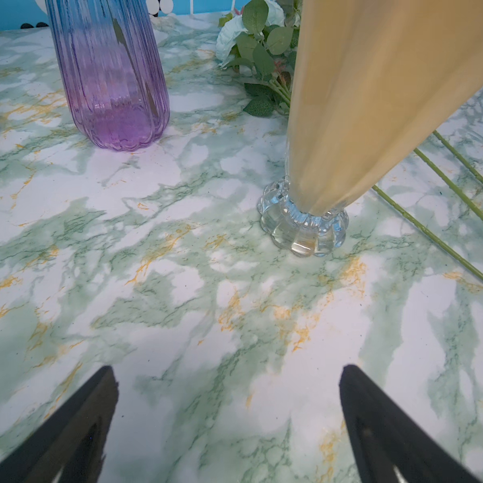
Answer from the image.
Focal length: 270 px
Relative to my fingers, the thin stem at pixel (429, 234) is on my right.
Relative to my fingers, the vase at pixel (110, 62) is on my left.
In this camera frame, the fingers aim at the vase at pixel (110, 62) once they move up.
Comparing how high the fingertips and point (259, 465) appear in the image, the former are higher.
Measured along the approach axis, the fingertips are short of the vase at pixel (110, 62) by 8.9 inches.
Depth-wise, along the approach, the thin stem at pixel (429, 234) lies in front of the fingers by 7.4 inches.
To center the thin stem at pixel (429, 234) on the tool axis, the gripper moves 8.5 inches right and 1.8 inches down.
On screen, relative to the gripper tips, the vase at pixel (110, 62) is higher.
